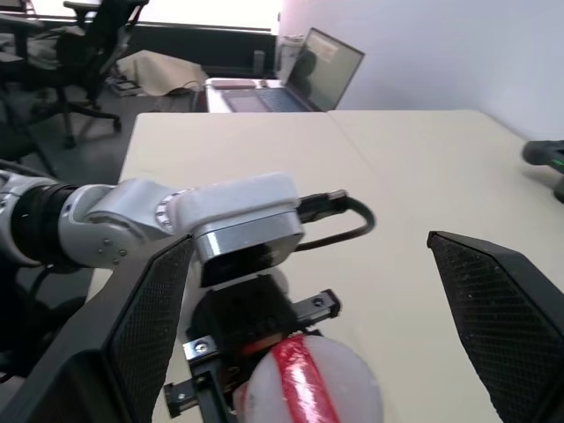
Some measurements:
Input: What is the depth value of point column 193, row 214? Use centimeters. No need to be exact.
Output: Estimated at 13 centimeters.
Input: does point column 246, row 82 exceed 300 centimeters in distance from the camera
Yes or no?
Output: No
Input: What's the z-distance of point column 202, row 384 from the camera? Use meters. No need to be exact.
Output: Approximately 0.15 meters.
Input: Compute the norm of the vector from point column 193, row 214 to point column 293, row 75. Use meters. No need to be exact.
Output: About 1.16 meters, straight-line.
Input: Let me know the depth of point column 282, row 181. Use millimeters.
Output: Point column 282, row 181 sits about 141 millimeters away.
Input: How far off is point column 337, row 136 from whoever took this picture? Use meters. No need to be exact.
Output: I'd say 0.67 meters.
